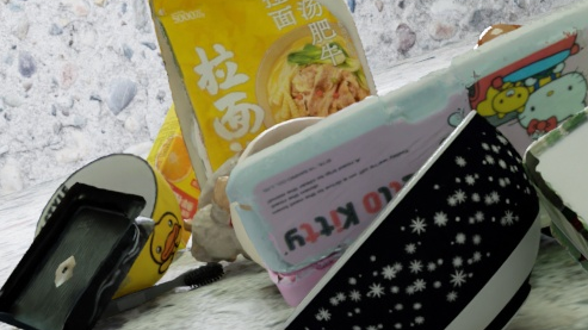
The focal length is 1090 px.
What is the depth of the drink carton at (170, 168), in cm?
98.5
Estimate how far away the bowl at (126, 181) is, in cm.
82.5
